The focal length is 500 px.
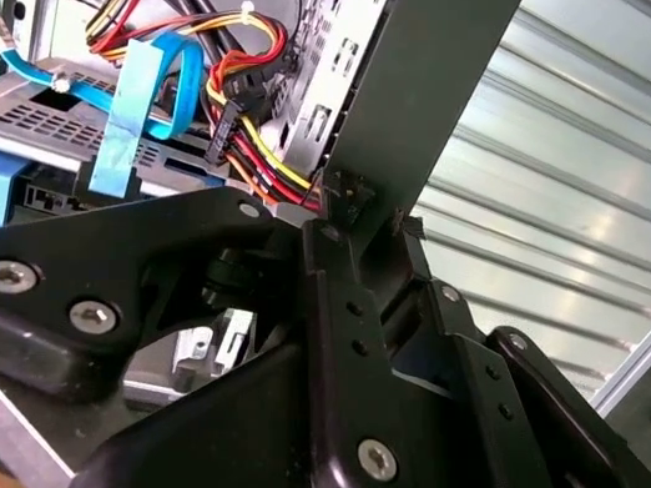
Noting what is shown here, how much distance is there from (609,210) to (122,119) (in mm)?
403

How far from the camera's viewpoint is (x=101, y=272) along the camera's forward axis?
0.076m

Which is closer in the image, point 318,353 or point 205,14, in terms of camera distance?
point 318,353

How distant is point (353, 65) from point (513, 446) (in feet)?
0.391

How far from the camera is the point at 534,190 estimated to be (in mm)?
385

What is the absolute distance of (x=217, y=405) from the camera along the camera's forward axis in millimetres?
68

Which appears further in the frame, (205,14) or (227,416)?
(205,14)

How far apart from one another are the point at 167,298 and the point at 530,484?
0.073 meters

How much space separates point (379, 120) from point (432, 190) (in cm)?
22.1

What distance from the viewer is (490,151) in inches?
14.35

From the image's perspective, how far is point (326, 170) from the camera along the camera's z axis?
164mm

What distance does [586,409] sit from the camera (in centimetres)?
10.3

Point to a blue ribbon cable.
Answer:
[135, 104]

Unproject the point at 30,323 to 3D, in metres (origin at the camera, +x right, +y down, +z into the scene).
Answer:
(-0.038, 0.010, 0.063)

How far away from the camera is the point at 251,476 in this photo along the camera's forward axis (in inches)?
2.38

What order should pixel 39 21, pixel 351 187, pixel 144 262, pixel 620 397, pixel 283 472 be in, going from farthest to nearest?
1. pixel 620 397
2. pixel 39 21
3. pixel 351 187
4. pixel 144 262
5. pixel 283 472

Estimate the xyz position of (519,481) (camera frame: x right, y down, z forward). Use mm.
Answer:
(29, 35, 72)

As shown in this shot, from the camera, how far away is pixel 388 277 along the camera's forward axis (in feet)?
0.476
